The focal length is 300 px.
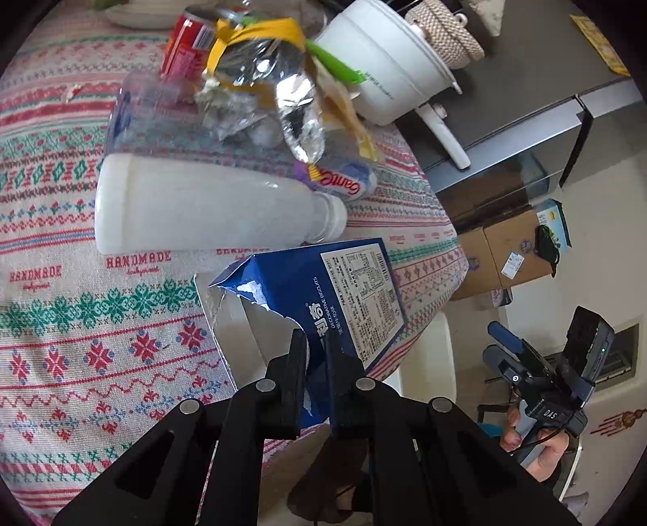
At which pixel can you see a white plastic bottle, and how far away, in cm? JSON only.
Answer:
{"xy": [201, 206], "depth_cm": 11.2}

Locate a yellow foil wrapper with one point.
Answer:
(259, 60)

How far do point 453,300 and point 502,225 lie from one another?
0.501 metres

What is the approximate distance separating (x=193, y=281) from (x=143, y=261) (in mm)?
34

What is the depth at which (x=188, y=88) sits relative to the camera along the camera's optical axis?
13.9cm

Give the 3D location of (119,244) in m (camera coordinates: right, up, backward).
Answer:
(-0.091, 0.013, -0.089)

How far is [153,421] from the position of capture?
3.67 inches

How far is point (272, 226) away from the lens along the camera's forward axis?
0.145 m

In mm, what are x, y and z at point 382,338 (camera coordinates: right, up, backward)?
(42, -41, -152)

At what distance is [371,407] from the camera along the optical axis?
0.061 meters

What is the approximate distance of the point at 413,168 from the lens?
0.437 metres

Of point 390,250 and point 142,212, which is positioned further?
point 390,250

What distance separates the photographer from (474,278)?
111.0 centimetres

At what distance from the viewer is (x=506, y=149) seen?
16.11 inches

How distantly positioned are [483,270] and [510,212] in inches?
13.10

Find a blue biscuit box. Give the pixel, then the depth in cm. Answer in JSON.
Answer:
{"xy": [347, 291], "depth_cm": 13.7}

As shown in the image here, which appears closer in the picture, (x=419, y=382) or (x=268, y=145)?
(x=268, y=145)

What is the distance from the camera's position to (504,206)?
3.022 feet

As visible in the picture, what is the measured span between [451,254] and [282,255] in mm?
409

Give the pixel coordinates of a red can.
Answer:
(184, 44)

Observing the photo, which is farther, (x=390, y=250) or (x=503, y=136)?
(x=503, y=136)
